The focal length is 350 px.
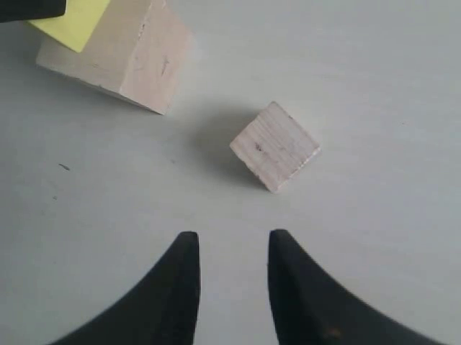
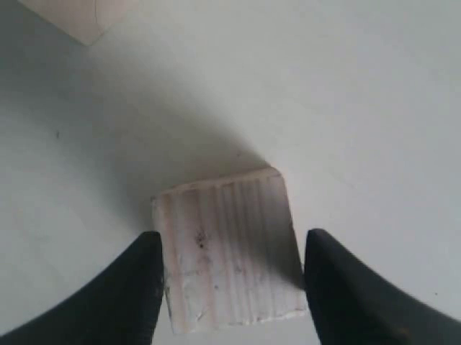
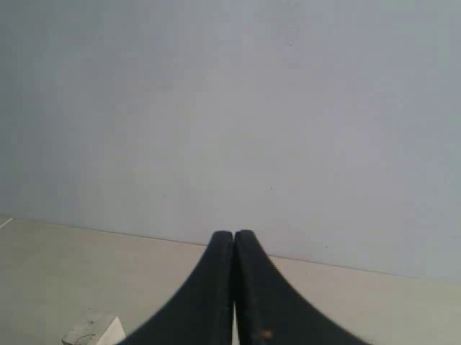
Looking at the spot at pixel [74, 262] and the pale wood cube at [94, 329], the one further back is the spot at pixel [74, 262].
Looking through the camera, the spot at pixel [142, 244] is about 83.8 centimetres away.
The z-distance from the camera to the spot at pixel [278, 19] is 50.8 centimetres.
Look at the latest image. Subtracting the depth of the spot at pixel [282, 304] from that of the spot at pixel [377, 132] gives 46.2 centimetres.
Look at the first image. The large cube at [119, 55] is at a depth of 26.2 centimetres.
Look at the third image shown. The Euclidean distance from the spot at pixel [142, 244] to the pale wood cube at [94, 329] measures 46.8 centimetres.
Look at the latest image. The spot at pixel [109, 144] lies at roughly 74.0 centimetres from the camera.
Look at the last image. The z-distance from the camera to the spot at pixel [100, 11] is 59.6 centimetres.
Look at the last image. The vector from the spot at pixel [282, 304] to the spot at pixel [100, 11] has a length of 63.1 centimetres.
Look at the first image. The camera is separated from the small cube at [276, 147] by 26.2 centimetres.
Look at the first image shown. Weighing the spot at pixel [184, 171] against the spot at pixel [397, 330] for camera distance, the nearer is the spot at pixel [397, 330].
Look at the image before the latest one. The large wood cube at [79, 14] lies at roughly 15.4 centimetres from the camera.
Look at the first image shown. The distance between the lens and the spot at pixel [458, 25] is 28.6 centimetres.
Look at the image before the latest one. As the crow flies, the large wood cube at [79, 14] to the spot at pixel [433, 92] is 16.5 centimetres.
